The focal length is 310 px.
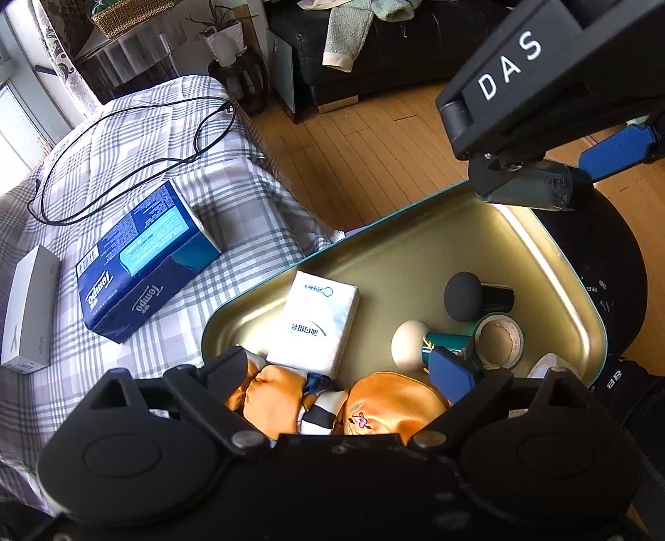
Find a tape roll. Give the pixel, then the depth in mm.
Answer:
(499, 339), 216 mm

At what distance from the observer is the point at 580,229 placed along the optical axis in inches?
14.99

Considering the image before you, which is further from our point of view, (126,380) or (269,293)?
(269,293)

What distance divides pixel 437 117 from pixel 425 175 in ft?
0.99

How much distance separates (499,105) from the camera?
0.05 meters

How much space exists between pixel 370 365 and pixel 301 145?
2.865 ft

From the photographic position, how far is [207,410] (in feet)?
0.23

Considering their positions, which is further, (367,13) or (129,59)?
(367,13)

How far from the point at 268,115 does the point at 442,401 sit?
1.17 meters

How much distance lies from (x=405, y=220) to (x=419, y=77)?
40.19 inches

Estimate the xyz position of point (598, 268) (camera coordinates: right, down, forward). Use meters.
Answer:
(0.361, -0.008, 0.324)

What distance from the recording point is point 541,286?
0.23 m

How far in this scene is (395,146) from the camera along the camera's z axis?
89.1cm

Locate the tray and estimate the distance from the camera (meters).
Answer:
(416, 250), 0.260 meters

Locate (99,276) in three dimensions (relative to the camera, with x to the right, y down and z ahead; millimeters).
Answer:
(-239, 2, 240)

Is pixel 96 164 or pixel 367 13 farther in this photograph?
pixel 367 13

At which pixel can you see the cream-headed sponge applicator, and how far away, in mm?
(412, 344), 202 mm

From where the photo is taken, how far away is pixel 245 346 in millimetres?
247

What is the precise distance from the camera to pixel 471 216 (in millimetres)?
265

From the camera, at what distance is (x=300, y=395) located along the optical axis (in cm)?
18.7
